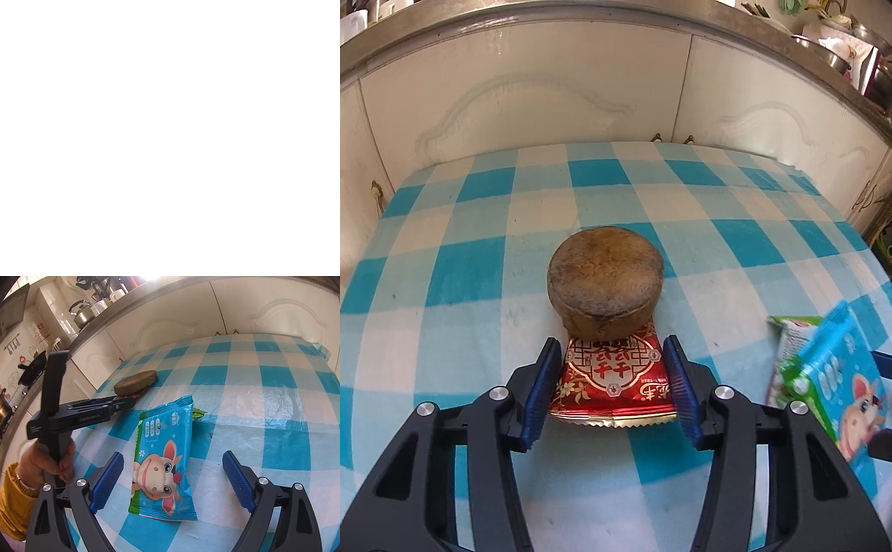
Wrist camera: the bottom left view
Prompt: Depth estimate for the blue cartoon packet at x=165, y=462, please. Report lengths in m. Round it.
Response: 0.12 meters

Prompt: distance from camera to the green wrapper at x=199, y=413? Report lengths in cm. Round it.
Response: 15 centimeters

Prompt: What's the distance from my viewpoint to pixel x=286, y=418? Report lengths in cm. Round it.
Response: 11 centimeters

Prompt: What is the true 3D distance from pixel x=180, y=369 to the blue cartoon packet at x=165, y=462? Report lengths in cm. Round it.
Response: 20 centimeters

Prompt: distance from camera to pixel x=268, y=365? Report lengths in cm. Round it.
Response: 18 centimeters

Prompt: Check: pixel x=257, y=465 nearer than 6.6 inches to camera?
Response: yes

